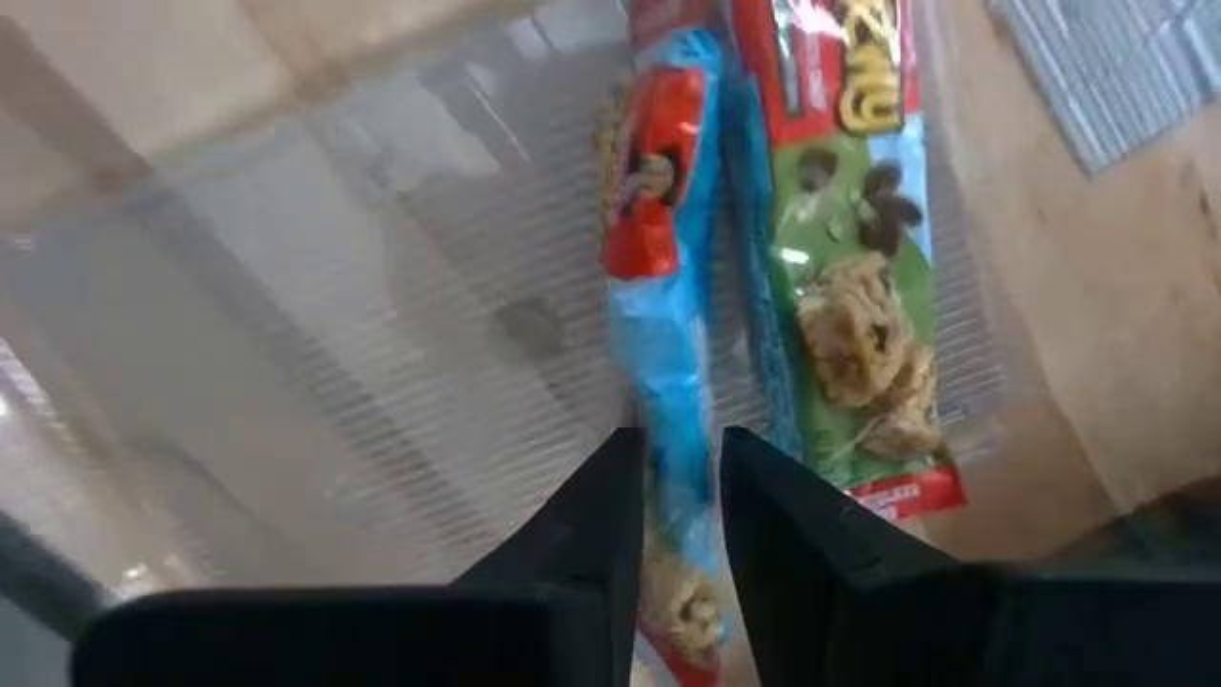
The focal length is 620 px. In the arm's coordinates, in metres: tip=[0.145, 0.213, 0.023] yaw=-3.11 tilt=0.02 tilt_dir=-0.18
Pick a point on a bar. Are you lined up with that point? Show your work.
Bar: at (657, 304)
Going straight down, the gripper lands at: (677, 451)
Gap right in the picture ~ -0.004 m
Gap up in the picture ~ 0.029 m
Picture right, in the arm's axes = (cos(yaw), sin(yaw)) = (cos(-3.11), sin(-3.11)) = (-1.000, -0.032)
Picture up, in the arm's axes = (-sin(yaw), cos(yaw)) = (0.032, -1.000)
Move = gap right * picture right + gap up * picture up = -0.004 * (-1.000, -0.032) + 0.029 * (0.032, -1.000) = (0.005, -0.029) m
New position = tip + move = (0.145, 0.213) + (0.005, -0.029) = (0.150, 0.184) m
Length of the move = sqrt(0.005**2 + (-0.029)**2) = 0.029 m
Lined up (within 0.02 m)? 0.029 >= 0.02, so no
